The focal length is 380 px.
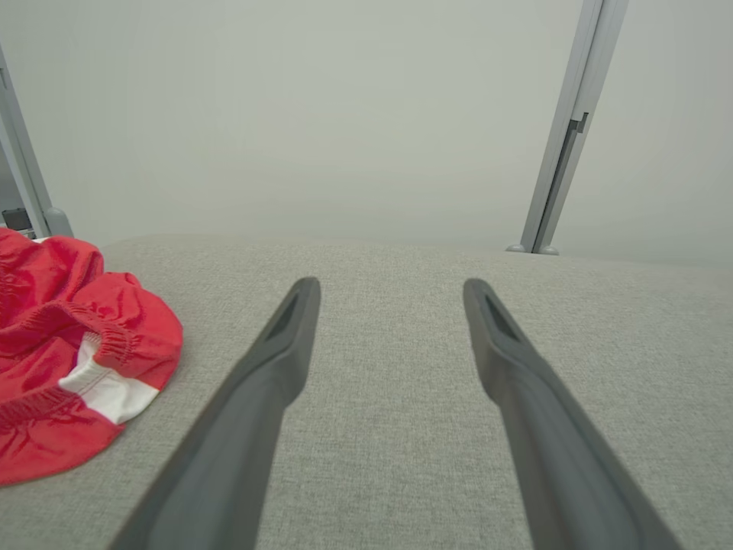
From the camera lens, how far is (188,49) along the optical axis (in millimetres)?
641

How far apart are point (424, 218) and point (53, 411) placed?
62.8 centimetres

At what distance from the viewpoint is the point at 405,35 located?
584mm

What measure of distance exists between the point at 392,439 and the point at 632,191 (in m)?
0.71

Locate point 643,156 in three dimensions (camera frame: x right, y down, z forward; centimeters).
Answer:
(50.7, -21.8, 62.8)

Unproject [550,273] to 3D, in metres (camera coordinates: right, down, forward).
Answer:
(0.205, -0.001, 0.401)

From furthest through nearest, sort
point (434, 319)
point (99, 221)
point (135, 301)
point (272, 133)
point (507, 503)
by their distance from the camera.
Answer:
point (99, 221) → point (272, 133) → point (434, 319) → point (135, 301) → point (507, 503)

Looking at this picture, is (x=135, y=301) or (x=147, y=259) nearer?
(x=135, y=301)

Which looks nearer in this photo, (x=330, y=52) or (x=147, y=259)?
(x=147, y=259)

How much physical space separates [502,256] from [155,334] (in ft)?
1.18

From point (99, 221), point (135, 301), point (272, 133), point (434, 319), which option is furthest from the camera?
point (99, 221)

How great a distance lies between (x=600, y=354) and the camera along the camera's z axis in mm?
281

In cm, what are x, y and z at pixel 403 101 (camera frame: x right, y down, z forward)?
(6.4, -30.2, 63.5)

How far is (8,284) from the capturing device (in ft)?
0.89

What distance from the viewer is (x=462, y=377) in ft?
0.86

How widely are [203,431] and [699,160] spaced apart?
2.874ft

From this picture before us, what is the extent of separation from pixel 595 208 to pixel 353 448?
69.5cm

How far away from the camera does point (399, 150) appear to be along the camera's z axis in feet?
2.23

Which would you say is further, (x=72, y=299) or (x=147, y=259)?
(x=147, y=259)

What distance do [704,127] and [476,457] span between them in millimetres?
748

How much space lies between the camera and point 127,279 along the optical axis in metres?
0.30

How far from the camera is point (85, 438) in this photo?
220 millimetres

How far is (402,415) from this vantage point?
23.9 centimetres
